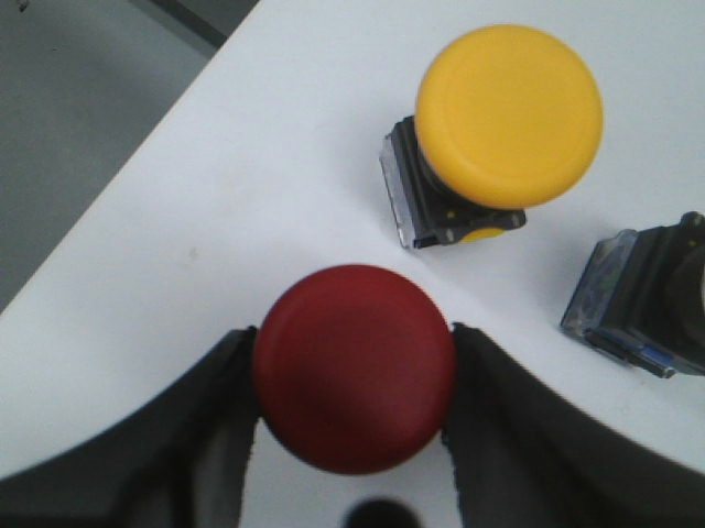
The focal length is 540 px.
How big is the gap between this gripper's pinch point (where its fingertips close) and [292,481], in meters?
0.065

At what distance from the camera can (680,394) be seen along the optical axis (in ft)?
0.587

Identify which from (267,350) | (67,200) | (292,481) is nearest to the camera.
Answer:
(267,350)

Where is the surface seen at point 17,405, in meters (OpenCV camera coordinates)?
(-0.100, 0.049, 0.163)

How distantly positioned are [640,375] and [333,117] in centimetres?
13.2

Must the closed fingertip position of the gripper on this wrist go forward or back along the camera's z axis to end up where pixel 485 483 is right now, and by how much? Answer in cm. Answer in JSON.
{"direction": "back", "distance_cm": 2.9}

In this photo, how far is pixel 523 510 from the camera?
0.228 ft

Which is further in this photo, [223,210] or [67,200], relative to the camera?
[67,200]

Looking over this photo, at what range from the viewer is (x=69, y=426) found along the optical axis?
163mm

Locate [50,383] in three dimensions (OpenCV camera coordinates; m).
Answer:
(-0.091, 0.043, 0.164)

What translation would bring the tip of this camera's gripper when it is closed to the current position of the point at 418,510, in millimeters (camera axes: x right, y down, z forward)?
(20, 49, 50)

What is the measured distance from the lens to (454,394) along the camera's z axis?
0.336ft

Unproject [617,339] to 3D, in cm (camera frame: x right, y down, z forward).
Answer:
(7.5, 2.8, 15.6)

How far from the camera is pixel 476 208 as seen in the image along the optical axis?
0.138 metres

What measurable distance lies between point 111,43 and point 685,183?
0.970m

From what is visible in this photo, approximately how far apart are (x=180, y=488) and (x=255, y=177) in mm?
129

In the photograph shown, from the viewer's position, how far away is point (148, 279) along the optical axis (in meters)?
0.171

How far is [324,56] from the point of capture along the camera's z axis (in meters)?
0.186

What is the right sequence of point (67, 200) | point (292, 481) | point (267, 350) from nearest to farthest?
point (267, 350)
point (292, 481)
point (67, 200)

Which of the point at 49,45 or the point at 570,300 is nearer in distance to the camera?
the point at 570,300

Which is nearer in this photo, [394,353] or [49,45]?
[394,353]

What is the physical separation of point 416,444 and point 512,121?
64 mm

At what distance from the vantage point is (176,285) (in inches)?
6.73

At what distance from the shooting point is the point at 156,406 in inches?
3.10

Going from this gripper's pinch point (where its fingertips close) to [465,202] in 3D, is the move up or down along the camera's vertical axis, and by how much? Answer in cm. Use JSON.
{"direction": "up", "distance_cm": 4.3}

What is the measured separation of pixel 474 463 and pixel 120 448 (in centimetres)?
5.7

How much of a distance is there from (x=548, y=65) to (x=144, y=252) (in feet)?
0.419
